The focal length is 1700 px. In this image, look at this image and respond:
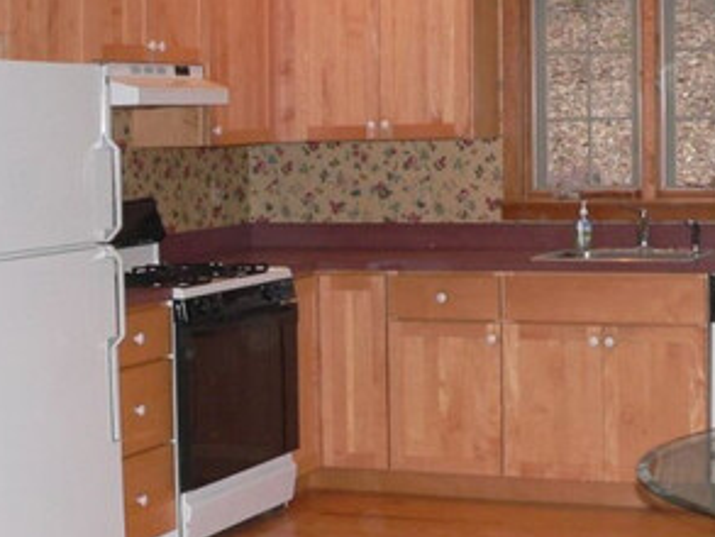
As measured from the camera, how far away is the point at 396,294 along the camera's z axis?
244 inches

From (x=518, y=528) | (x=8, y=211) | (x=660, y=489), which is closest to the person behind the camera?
(x=660, y=489)

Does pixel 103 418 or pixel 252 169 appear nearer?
pixel 103 418

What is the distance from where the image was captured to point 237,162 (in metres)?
7.19

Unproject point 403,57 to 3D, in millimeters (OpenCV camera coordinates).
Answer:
(178, -811, 6541)

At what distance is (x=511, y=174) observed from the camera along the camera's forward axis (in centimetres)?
680

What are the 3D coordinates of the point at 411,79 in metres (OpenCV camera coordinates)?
(0.21, -0.73, 6.54)

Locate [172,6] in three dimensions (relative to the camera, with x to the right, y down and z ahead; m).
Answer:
(-0.65, -0.92, 6.04)

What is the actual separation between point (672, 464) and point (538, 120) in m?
3.67

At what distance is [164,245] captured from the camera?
258 inches

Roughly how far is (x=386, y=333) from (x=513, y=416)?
22.3 inches

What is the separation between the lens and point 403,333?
6.21m

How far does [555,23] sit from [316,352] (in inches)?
65.0

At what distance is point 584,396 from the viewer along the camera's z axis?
593cm

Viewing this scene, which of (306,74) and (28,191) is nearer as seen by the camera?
(28,191)

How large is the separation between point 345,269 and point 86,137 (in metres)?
1.62

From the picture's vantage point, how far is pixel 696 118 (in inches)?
257

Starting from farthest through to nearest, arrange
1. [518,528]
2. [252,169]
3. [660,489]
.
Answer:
[252,169] → [518,528] → [660,489]

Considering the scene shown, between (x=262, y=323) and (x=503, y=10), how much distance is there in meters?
1.72

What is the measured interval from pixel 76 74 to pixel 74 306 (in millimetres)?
645

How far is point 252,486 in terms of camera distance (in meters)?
5.89

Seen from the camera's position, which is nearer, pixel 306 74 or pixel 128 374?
pixel 128 374

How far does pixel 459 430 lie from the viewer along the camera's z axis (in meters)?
6.15
